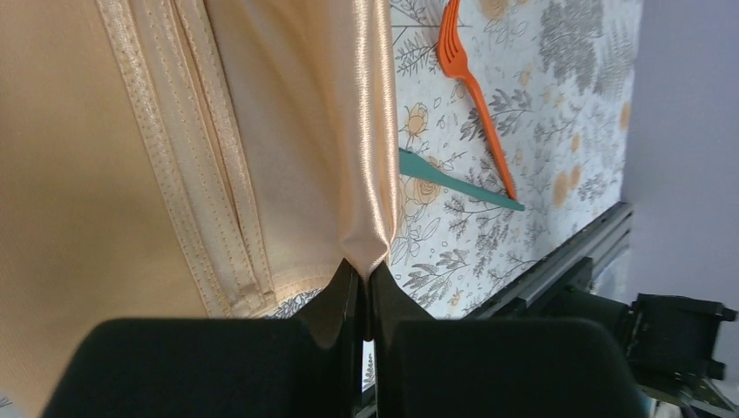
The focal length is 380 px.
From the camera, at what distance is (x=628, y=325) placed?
0.352 meters

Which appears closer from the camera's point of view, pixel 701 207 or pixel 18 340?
pixel 18 340

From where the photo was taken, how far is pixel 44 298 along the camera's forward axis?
11.3 cm

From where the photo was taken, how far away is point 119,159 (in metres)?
0.121

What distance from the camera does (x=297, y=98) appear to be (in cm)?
15.4

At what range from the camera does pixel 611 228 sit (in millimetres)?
537

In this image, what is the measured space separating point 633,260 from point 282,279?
67.8 centimetres

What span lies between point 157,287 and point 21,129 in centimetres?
6.3

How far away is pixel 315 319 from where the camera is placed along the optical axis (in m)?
0.082

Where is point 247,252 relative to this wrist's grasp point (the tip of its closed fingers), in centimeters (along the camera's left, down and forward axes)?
(5.0, -0.2, 0.8)

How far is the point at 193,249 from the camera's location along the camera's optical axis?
0.142 metres

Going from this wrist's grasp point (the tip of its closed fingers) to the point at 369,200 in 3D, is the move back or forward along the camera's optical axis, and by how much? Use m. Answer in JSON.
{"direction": "back", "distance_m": 0.021}

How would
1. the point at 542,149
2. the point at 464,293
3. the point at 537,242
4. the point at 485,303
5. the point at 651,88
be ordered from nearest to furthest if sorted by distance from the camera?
the point at 464,293
the point at 485,303
the point at 542,149
the point at 537,242
the point at 651,88

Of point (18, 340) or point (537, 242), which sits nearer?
point (18, 340)

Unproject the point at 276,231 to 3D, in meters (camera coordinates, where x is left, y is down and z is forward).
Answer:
(0.042, 0.008, 0.165)

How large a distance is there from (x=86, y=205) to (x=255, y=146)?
6.1 centimetres

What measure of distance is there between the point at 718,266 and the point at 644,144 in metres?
0.210

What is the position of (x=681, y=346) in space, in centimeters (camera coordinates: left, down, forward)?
(-25.9, 11.1, 30.9)

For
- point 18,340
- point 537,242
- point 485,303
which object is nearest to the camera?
point 18,340

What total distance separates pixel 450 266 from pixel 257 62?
18.3cm

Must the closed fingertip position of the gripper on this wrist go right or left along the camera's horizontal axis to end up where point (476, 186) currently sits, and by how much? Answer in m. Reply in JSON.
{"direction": "right", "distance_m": 0.076}

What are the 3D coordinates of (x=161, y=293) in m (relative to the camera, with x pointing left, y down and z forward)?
(0.077, 0.030, 0.136)

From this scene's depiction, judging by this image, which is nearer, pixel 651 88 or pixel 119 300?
pixel 119 300

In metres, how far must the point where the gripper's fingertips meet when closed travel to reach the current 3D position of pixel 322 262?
0.038

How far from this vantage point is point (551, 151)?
0.356 meters

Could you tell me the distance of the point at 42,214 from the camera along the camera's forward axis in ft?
0.360

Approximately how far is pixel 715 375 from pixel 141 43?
419mm
